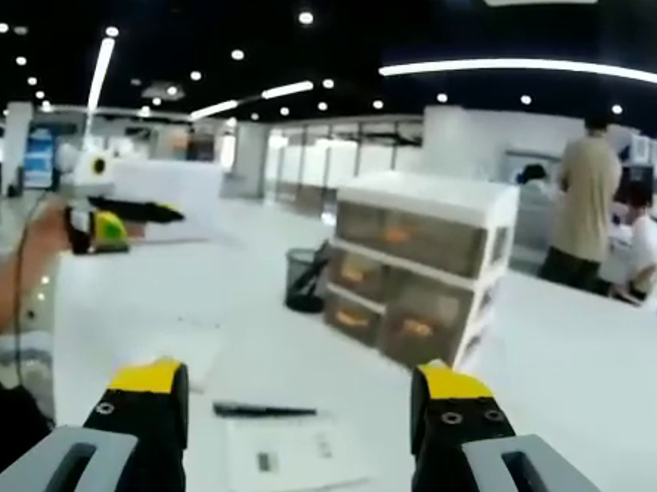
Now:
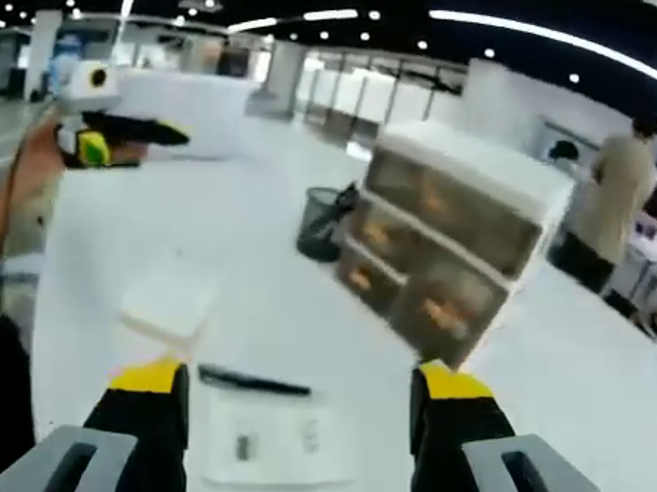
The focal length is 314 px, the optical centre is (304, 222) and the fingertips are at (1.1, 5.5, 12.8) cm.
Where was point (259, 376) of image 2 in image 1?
[269, 405]
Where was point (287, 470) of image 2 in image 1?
[307, 476]
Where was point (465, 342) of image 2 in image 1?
[448, 349]
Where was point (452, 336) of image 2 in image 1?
[435, 347]
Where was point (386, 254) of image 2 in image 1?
[363, 291]
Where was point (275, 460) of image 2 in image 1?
[294, 469]
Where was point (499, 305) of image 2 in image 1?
[469, 307]
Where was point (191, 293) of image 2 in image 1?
[197, 350]
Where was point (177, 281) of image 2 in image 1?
[183, 340]
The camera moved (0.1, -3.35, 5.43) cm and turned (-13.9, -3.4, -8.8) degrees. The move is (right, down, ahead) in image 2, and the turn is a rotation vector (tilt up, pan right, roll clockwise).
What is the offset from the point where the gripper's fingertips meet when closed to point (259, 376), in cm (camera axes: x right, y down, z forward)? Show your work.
Same point in image 1: (269, 405)
Lens distortion: too large to triangulate
Estimated depth ≈ 26.5 cm
Right of the camera ≈ -4.2 cm
Down from the camera ≈ 14.3 cm
From the fingertips = (right, down, depth) - fingertips = (-4.2, 14.3, 26.5) - (1.1, 5.5, 12.8) = (-5.3, 8.8, 13.7) cm
Would the fingertips close on that exact spot? no
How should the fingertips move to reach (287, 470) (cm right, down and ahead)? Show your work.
Same point in image 1: (307, 476)
Lens distortion: large, but it mostly cancels out here
With the camera's turn undone = (307, 476) rotated by (13.9, 3.4, 8.8) degrees = (296, 368)
Shift in y = 368 - 470 = -102 px
Pixels from centre = 368 - 222 = 146 px
Depth = (focal length * move down - pixels from centre * move ahead) / shift = (314 * (-3.35) - 146 * 5.43) / (-102) = (-1051.9 - 792.78) / (-102) = -1844.68 / (-102) = 18.1 cm
Right of the camera ≈ -1.3 cm
Down from the camera ≈ 18.5 cm
From the fingertips = (right, down, depth) - fingertips = (-1.3, 18.5, 18.1) - (1.1, 5.5, 12.8) = (-2.4, 13.0, 5.3) cm
Would the fingertips close on that exact spot? no
